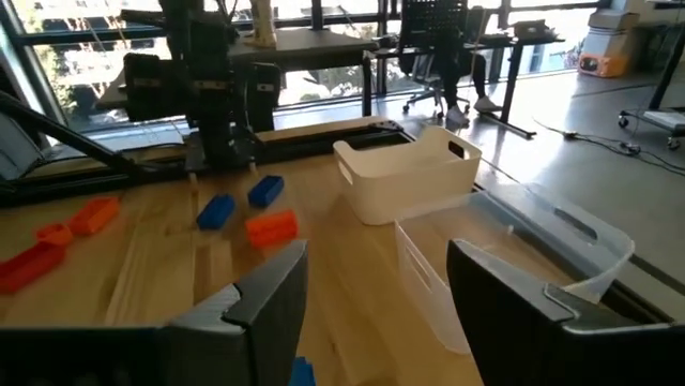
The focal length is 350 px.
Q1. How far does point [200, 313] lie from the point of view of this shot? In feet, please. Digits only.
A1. 0.2

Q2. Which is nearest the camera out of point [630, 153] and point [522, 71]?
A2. point [630, 153]

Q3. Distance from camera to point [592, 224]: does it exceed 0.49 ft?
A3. yes

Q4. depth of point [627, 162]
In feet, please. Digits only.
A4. 8.5

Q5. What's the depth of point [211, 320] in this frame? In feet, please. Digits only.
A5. 0.2

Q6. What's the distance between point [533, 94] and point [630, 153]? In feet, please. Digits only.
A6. 5.4

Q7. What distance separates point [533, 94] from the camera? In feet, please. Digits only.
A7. 13.5

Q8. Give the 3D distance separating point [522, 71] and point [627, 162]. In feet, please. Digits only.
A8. 7.8

